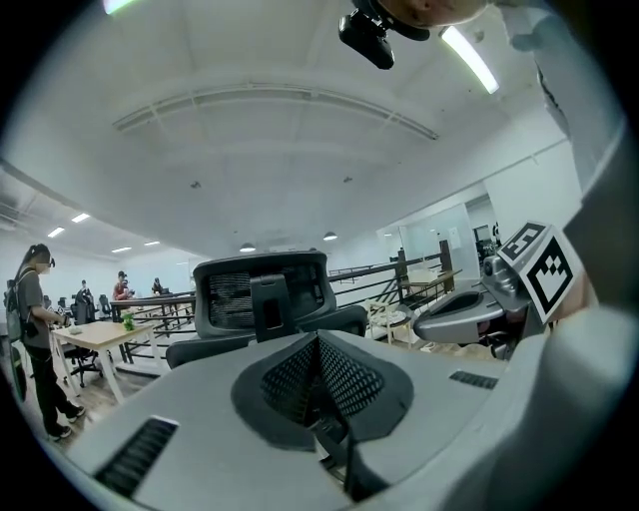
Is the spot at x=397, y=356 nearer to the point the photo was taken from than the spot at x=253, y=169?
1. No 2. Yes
2.
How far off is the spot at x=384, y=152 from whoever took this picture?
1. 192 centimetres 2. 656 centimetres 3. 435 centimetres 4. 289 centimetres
4.
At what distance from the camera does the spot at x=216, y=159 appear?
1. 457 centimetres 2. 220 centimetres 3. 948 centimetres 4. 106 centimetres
2.
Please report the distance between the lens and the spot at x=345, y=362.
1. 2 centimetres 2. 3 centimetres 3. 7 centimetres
3.
